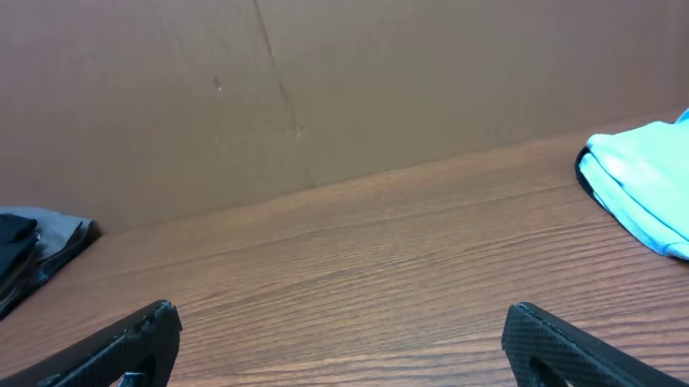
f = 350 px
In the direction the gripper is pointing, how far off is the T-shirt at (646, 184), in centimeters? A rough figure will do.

Around 28 cm to go.

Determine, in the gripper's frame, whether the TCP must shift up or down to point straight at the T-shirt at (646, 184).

The gripper should go down.

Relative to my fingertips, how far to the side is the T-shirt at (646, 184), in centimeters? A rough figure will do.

Should be 33 cm to the right.

